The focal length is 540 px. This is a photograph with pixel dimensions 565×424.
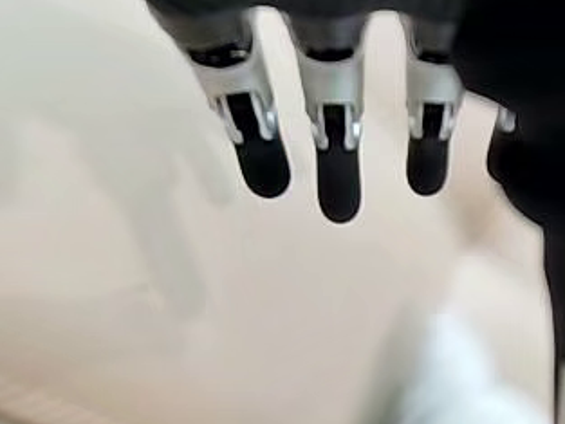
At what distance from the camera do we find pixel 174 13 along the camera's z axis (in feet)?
0.300

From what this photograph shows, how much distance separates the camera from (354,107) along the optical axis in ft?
0.518

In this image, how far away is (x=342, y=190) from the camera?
0.172m

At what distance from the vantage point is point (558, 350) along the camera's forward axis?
6.6 cm

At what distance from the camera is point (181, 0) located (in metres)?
0.084

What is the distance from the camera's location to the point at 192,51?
124 mm

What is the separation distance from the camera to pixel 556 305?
0.064m
